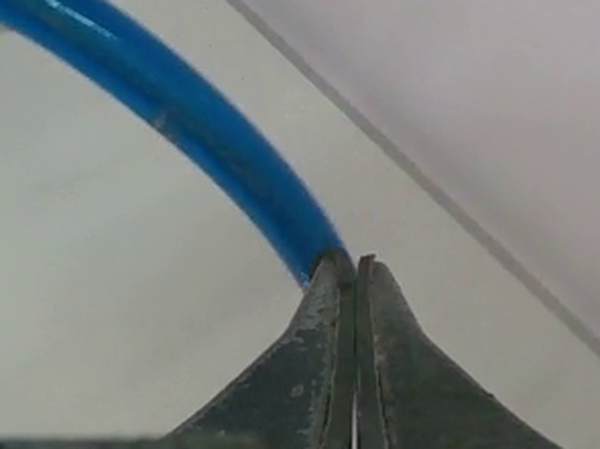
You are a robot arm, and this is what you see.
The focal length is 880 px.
From the camera's point of view, which is nearer: the spot at (157, 17) or the spot at (424, 380)?
spot at (424, 380)
From the camera's point of view, which is nearer: the spot at (171, 175) or the spot at (180, 7)?
spot at (171, 175)
From the camera's point of view, which is nearer: the spot at (106, 214) or the spot at (342, 287)?
spot at (342, 287)
